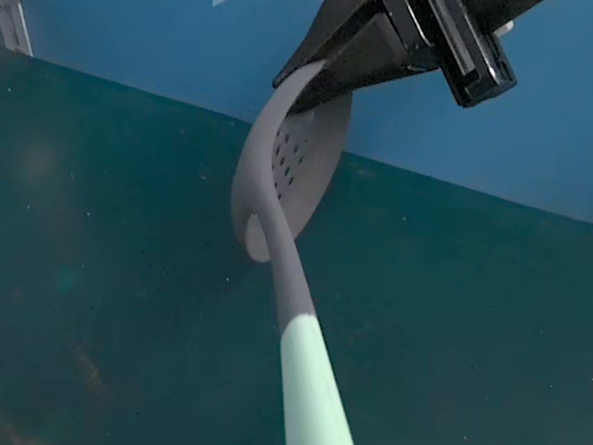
### camera to the skimmer at <296, 165> distance pls
In centimeters, please.
The distance from the camera to the skimmer at <296, 165> comes out to 28.8 cm.

### Looking at this photo, is the spot at pixel <414, 341> farther from the camera than the spot at pixel <402, 440>?
Yes

### Work out how far the spot at pixel <165, 367> is from the camera's viewpoint. In centimeters, please.
The spot at pixel <165, 367> is at a depth of 36.4 cm.

### The spot at pixel <384, 351> farther than the spot at pixel <508, 77> by (centimeters)?
The spot at pixel <384, 351> is more remote from the camera than the spot at pixel <508, 77> by 13.6 cm.

### How far off is the spot at pixel <79, 217> from whoever took this picture (centimeters)?
The spot at pixel <79, 217> lies at roughly 45.8 cm from the camera.

